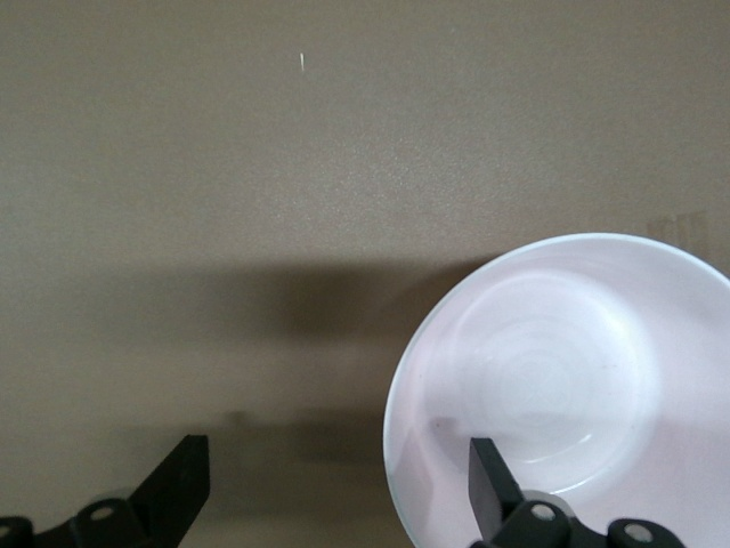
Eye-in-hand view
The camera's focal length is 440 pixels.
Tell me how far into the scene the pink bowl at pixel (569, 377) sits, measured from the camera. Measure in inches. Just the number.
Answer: 6.8
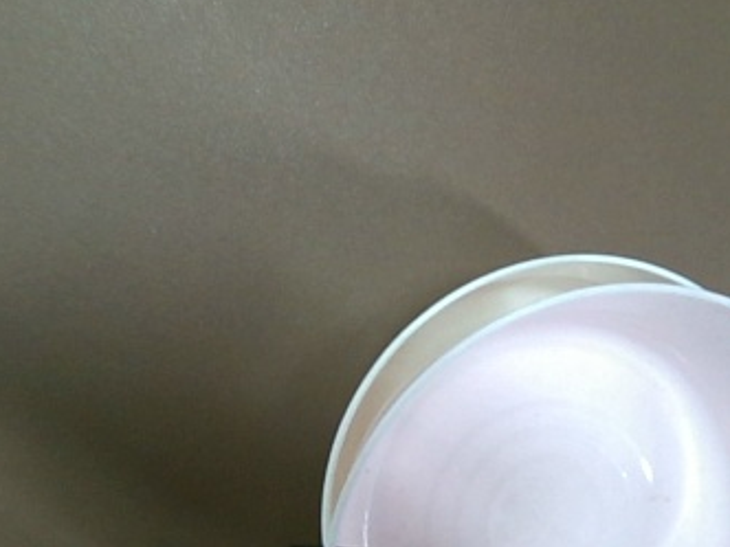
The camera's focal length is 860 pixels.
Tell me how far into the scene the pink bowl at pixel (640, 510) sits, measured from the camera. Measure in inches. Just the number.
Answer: 7.9
